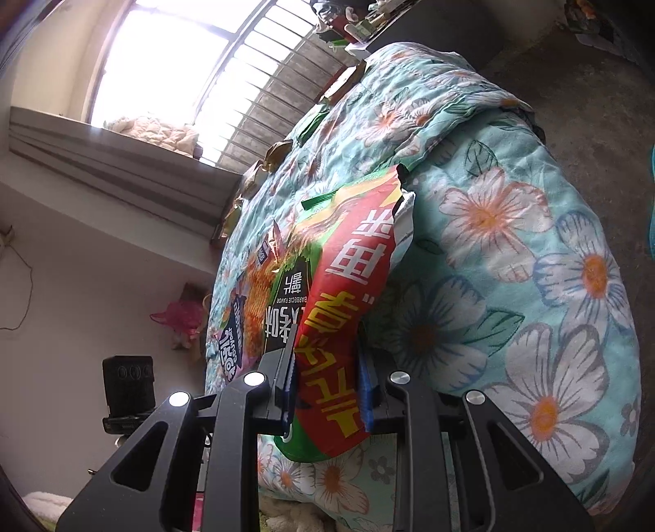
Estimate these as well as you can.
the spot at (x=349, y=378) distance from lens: 10cm
